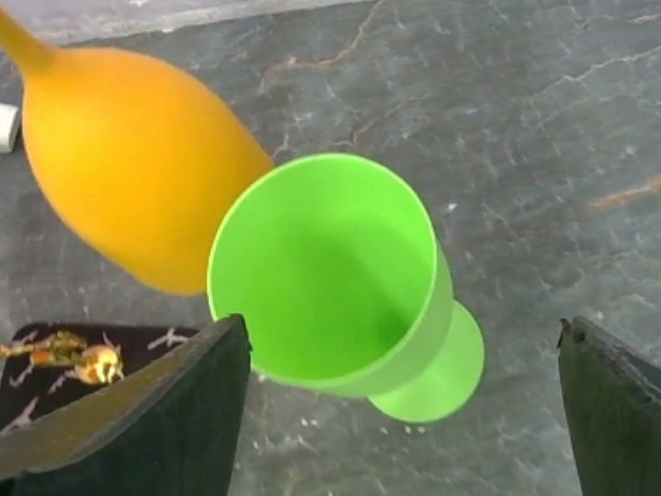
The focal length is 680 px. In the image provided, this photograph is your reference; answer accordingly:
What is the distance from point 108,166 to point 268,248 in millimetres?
65

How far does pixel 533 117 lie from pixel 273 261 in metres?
0.214

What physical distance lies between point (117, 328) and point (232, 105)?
0.168 m

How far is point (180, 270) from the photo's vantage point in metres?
0.284

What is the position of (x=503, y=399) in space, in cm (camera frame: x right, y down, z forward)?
(9.3, 8.2, 35.7)

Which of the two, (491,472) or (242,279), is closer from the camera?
(242,279)

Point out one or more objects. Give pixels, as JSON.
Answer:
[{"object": "glass", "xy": [333, 281]}]

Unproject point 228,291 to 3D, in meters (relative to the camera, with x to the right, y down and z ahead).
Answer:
(-0.036, 0.016, 0.250)

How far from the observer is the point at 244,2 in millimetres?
493

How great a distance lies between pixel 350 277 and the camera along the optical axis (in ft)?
1.027

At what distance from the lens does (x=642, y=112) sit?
38.3 centimetres

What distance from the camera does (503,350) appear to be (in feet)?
1.197

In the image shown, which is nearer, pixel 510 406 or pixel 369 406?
pixel 510 406

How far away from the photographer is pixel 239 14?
1.650 feet

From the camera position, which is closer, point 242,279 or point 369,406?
point 242,279

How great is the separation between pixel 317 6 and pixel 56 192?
294 millimetres

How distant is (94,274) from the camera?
47.1cm

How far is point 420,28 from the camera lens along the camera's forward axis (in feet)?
1.487
